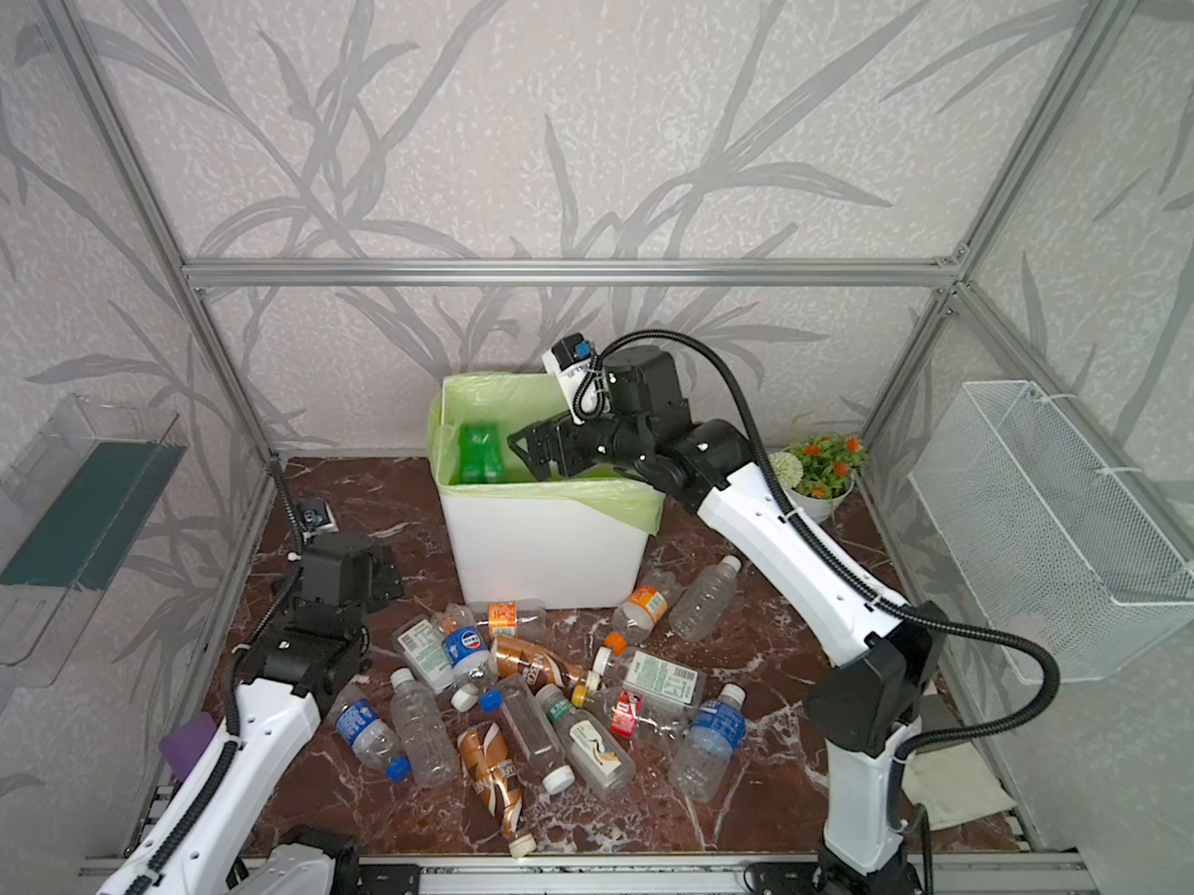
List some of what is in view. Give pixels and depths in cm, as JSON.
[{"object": "brown tea bottle", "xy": [512, 654], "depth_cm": 89.8}, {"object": "clear square bottle white cap", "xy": [534, 727], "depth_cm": 81.6}]
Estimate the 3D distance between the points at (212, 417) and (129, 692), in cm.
47.7
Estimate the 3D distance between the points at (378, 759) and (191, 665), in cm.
38.7
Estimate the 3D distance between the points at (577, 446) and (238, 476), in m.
0.796
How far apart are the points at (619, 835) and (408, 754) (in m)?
0.293
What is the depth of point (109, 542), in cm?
64.3
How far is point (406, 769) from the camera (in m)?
0.817
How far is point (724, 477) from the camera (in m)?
0.554
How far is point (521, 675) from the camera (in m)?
0.896
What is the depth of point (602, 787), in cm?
80.3
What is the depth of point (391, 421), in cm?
124.0
